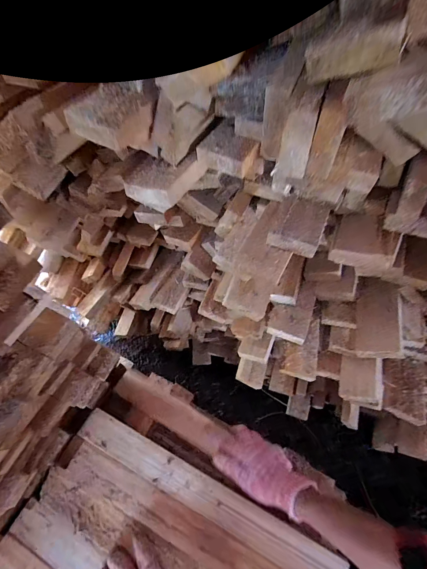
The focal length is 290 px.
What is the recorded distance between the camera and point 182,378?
0.967 metres

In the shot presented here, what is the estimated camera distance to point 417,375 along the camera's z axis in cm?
45.5

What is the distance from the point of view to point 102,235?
605 millimetres

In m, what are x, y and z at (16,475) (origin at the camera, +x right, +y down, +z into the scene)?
(-0.292, 0.283, 0.430)

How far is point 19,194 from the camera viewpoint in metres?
0.463

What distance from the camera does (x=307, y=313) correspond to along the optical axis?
415 millimetres

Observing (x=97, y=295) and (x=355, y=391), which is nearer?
(x=355, y=391)

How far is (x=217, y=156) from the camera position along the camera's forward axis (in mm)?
284

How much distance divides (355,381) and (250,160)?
13.26 inches

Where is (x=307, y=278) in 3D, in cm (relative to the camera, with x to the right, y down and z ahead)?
(14.0, -0.8, 43.4)

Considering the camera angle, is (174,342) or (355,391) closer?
(355,391)

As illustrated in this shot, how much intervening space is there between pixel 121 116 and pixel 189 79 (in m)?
0.079

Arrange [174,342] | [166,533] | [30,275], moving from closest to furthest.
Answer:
[30,275], [166,533], [174,342]

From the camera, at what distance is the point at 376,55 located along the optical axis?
165 millimetres

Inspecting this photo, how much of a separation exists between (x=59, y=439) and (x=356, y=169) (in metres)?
0.598

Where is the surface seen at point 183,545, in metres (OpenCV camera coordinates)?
(-0.047, 0.401, 0.448)

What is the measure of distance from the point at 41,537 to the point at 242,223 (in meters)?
0.566

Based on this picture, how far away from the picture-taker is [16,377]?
0.975 feet

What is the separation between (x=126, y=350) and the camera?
100.7cm

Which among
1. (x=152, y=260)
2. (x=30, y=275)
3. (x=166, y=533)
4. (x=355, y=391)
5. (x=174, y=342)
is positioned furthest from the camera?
(x=174, y=342)

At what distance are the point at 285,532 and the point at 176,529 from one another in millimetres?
170

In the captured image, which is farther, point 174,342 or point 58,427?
point 174,342

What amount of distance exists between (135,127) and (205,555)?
23.10 inches
